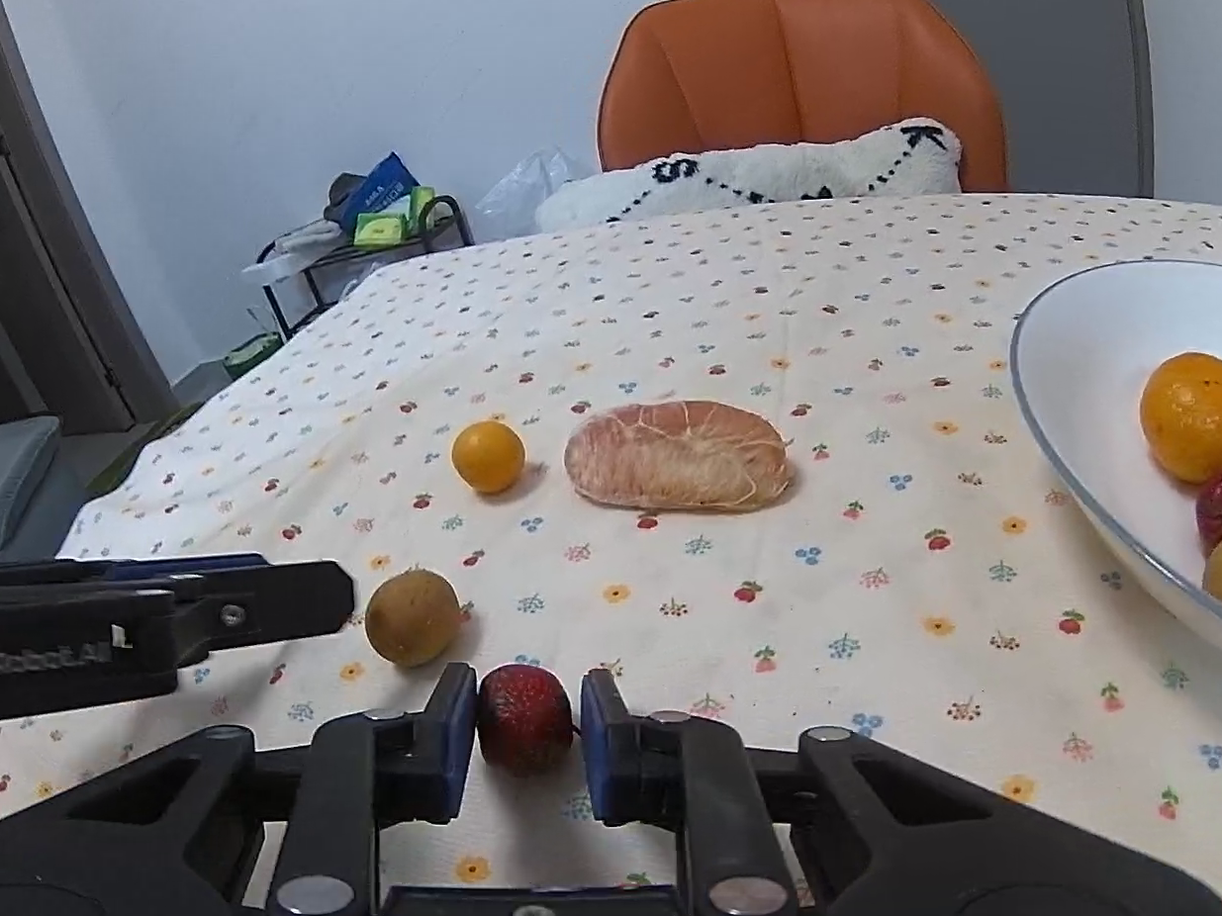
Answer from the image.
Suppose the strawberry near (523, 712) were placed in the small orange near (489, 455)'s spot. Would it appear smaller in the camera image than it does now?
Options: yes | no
yes
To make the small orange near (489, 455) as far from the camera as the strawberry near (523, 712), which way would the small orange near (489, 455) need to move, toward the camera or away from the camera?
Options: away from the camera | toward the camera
toward the camera
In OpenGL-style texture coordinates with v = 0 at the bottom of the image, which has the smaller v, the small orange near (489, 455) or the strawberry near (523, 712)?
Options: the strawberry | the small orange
the strawberry
